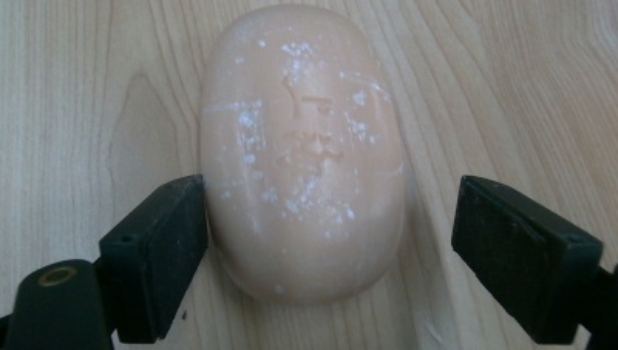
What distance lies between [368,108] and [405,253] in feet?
0.167

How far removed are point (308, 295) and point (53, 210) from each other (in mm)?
84

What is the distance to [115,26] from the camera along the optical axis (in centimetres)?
11.8

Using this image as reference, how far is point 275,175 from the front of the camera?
0.081 metres

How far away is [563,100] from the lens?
0.131m

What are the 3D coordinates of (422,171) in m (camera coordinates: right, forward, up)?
(0.040, 0.118, 0.001)

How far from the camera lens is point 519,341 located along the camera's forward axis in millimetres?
107

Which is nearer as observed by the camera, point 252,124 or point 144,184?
point 252,124

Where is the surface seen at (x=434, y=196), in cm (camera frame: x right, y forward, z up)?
(4.3, 11.6, -0.7)

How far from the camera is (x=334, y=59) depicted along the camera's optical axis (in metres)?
0.091

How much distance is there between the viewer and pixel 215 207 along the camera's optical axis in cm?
8.4

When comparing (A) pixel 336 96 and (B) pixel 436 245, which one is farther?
(B) pixel 436 245

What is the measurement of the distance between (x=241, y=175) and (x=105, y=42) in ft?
0.264

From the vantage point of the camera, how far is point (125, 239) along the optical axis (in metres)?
0.060

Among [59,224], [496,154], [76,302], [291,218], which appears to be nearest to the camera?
[76,302]

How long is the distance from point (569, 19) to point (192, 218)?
0.167 meters

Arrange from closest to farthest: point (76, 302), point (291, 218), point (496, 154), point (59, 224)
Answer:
point (76, 302) → point (291, 218) → point (59, 224) → point (496, 154)

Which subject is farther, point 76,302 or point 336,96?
point 336,96

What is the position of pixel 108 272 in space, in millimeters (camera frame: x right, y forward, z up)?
(-36, 60, -18)

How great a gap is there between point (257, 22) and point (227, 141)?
36 mm

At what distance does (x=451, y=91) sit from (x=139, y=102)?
112 millimetres

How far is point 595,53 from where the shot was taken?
0.138 meters

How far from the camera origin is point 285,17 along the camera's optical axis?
0.094 m
